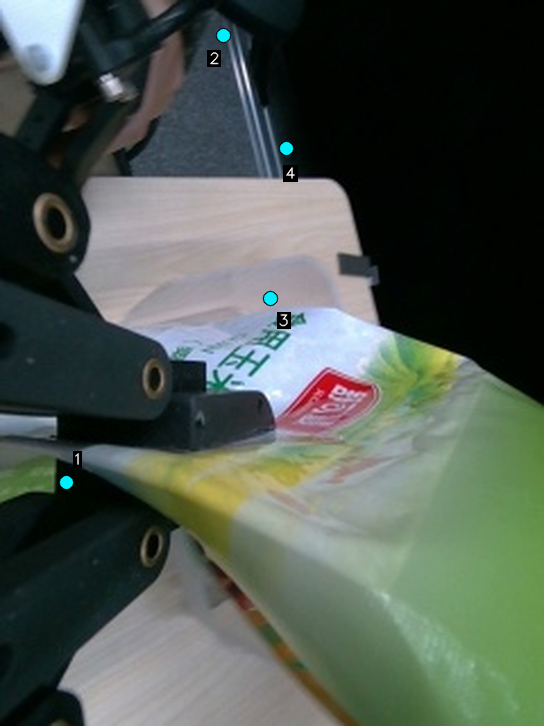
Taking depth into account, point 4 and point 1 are 134.5cm apart.
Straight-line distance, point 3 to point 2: 116.2cm.
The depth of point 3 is 37.2cm.
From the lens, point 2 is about 124.3cm away.
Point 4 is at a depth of 129.3cm.
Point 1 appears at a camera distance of 7.7cm.
